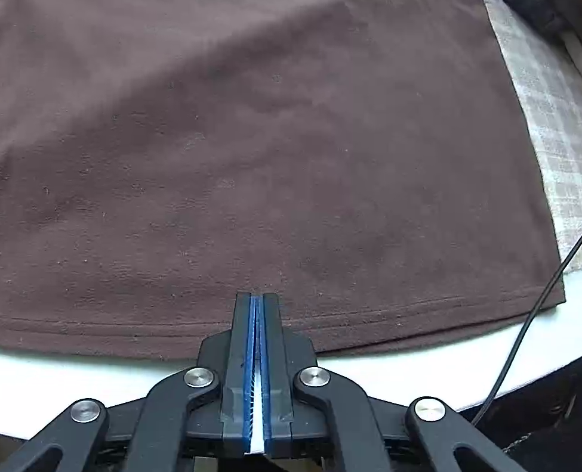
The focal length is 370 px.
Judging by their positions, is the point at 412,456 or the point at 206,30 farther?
the point at 206,30

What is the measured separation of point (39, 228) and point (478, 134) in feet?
0.889

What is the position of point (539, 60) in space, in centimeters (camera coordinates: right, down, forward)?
(26.2, -17.2, 28.3)

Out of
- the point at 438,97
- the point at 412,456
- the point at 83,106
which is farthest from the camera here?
the point at 438,97

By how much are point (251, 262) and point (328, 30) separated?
0.151 meters

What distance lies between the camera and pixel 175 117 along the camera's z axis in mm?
171

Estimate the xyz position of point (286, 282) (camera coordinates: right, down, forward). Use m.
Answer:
(-0.002, 0.022, 0.174)

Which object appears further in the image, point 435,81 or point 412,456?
point 435,81

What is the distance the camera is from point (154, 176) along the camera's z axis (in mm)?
165

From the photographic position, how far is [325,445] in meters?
0.066

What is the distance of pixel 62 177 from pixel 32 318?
2.76 inches

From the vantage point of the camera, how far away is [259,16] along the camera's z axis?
194 mm

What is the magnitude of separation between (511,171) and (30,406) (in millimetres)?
333

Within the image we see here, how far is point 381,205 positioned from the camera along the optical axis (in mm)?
195

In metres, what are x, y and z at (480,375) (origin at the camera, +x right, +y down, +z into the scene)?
(0.116, 0.086, 0.191)

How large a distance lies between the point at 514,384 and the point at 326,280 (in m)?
0.152

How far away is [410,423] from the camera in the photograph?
2.61 inches

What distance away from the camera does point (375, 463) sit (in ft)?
0.175

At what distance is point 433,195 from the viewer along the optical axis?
0.207 meters

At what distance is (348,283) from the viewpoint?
0.184 meters

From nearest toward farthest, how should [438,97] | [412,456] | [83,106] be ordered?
[412,456] → [83,106] → [438,97]

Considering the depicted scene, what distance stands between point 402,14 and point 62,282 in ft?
0.900
